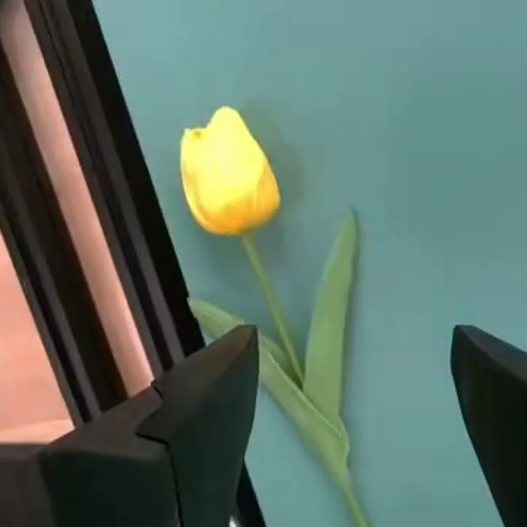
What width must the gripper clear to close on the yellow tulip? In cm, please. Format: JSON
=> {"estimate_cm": 3.9}
